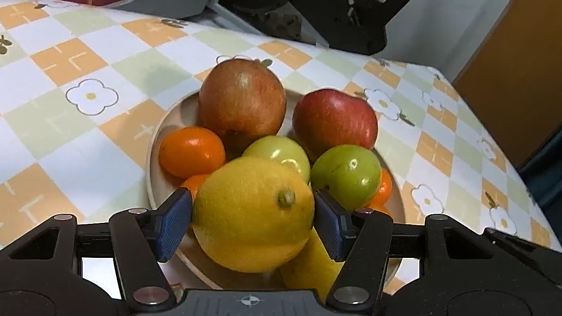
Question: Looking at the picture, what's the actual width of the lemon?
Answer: The span of the lemon from edge to edge is 49 millimeters.

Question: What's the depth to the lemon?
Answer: The depth at the lemon is 126 millimeters.

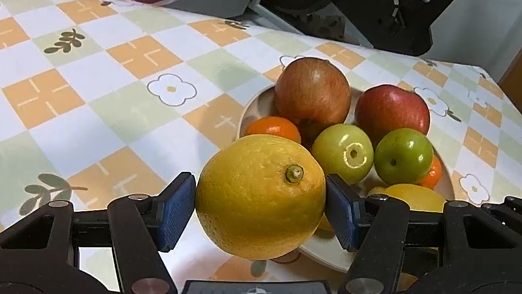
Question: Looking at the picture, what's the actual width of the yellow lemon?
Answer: The span of the yellow lemon from edge to edge is 49 millimeters.

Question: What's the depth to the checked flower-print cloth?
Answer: The depth at the checked flower-print cloth is 257 millimeters.

